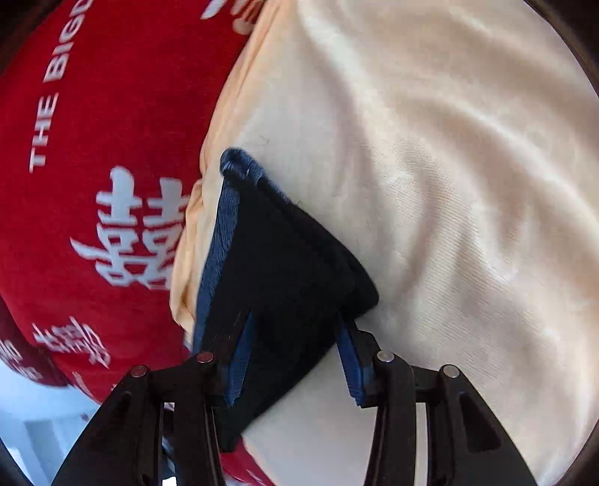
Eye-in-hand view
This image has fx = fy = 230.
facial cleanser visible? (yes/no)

no

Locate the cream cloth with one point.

[449, 168]

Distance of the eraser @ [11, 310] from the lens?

not in the image

